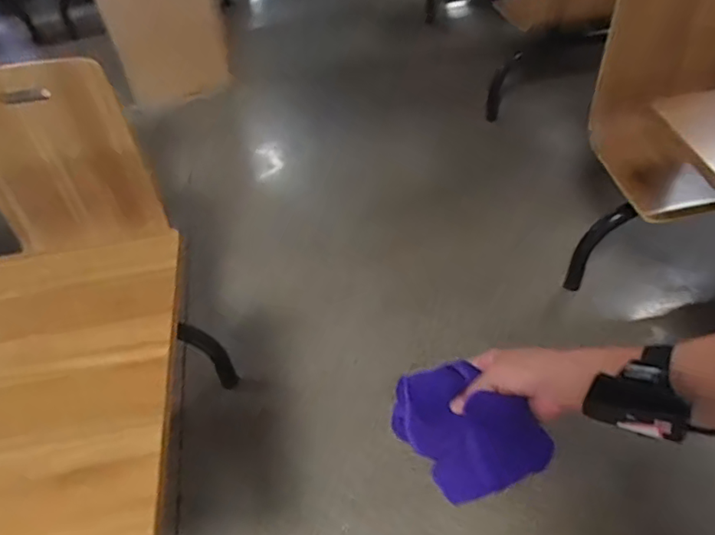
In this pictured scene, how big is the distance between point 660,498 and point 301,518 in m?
0.797

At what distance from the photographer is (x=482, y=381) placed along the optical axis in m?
0.515

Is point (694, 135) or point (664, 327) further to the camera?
point (664, 327)

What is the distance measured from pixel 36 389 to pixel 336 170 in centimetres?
155.8

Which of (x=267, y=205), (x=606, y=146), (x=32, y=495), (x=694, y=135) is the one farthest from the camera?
(x=267, y=205)

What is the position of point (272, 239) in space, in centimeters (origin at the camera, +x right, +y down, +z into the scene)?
(-29.9, -9.2, 205.9)

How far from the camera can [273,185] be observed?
213.4cm

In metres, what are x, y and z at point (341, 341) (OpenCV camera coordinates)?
(-0.052, 0.245, 1.865)

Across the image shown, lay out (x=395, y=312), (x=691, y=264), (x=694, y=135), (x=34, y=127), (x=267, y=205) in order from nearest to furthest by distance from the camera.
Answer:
(x=694, y=135)
(x=34, y=127)
(x=691, y=264)
(x=395, y=312)
(x=267, y=205)

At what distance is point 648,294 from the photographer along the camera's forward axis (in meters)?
1.738

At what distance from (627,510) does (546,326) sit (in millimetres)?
750

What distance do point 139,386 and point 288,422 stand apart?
32.28 inches

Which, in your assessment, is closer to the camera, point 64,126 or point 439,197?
point 64,126

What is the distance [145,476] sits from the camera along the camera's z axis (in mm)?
648

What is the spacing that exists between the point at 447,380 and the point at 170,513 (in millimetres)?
1004

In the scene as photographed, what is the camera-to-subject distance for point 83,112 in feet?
4.151

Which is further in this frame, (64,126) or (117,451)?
(64,126)

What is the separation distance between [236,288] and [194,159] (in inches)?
18.24

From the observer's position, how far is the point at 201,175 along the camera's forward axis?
2036 mm

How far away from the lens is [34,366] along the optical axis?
0.772 m

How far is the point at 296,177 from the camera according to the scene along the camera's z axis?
7.050 feet

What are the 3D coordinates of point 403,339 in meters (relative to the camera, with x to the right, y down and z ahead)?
(0.152, 0.241, 1.886)

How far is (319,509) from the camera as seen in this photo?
134.9 centimetres
